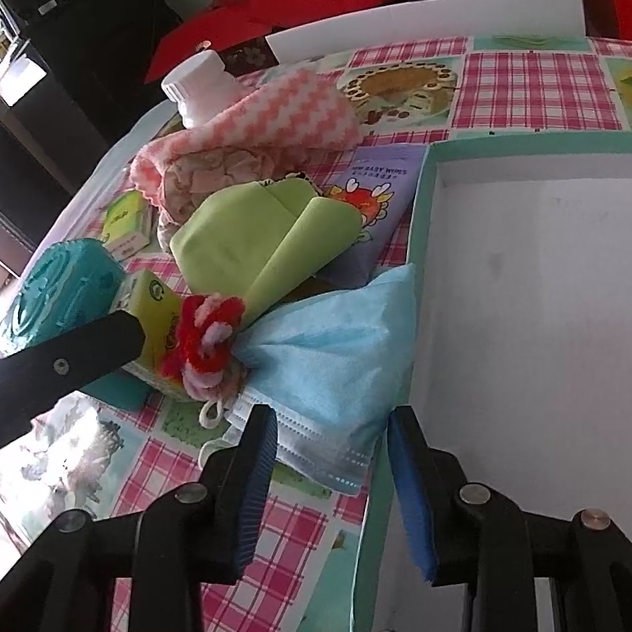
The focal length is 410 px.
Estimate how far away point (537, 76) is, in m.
0.25
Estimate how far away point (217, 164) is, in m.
0.26
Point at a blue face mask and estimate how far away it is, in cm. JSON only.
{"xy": [329, 360], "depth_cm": 12.8}
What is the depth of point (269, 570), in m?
0.14
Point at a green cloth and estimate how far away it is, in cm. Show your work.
Position in the image: (255, 239)
Endpoints: (191, 289), (316, 193)
Apparent size = sqrt((316 - 191)^2 + (289 - 193)^2) = 158 px
Real size: about 8.7 cm
Distance from the camera = focal length * real size / apparent size = 410 * 8.7 / 158 = 22.6 cm
